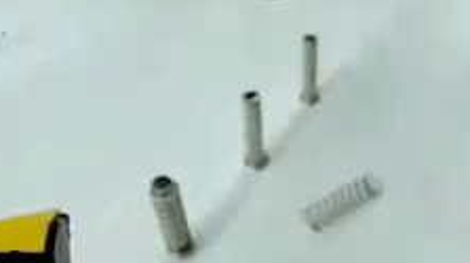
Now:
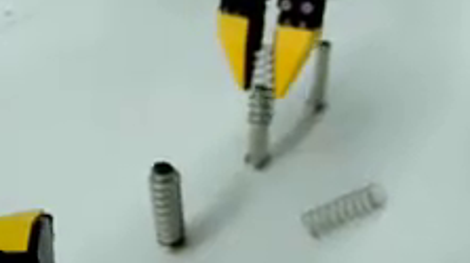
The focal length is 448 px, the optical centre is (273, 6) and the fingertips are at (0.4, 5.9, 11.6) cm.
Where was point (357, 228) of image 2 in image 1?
[356, 218]
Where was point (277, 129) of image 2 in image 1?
[273, 127]
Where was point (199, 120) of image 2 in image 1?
[197, 125]
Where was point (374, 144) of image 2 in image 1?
[369, 131]
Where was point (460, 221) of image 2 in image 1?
[454, 205]
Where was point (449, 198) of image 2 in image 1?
[443, 183]
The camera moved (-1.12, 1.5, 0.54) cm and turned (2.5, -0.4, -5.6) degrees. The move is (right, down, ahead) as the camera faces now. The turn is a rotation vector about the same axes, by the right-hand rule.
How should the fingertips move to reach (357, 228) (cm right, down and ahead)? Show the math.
Match in image 1: (356, 218)
Lens distortion: significant, but it mostly cancels in the depth
Corrected for the turn = (356, 218) rotated by (-2.5, 0.4, 5.6) degrees = (339, 250)
Disparity in y = 250 - 228 = 22 px
Pixels from centre = 250 - 6 = 244 px
Depth = (focal length * move down - pixels from centre * move ahead) / disparity = (448 * 1.5 - 244 * 0.54) / 22 = (672 - 131.76) / 22 = 540.24 / 22 = 24.6 cm
Right of the camera ≈ 5.1 cm
Down from the camera ≈ 13.6 cm
Offset = (right, down, depth) - fingertips = (5.1, 13.6, 24.6) - (0.4, 5.9, 11.6) = (4.7, 7.7, 13.0) cm
Between the fingers? no
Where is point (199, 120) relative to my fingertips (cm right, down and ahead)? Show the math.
Match in image 1: (197, 125)
Lens distortion: small
Corrected for the turn = (197, 125) rotated by (-2.5, 0.4, 5.6) degrees = (187, 138)
Disparity in y = 138 - 120 = 18 px
Pixels from centre = 138 - 6 = 132 px
Depth = (focal length * move down - pixels from centre * move ahead) / disparity = (448 * 1.5 - 132 * 0.54) / 18 = (672 - 71.28) / 18 = 600.72 / 18 = 33.4 cm
Right of the camera ≈ -5.7 cm
Down from the camera ≈ 8.8 cm
Offset = (right, down, depth) - fingertips = (-5.7, 8.8, 33.4) - (0.4, 5.9, 11.6) = (-6.1, 2.9, 21.8) cm
Between the fingers? no
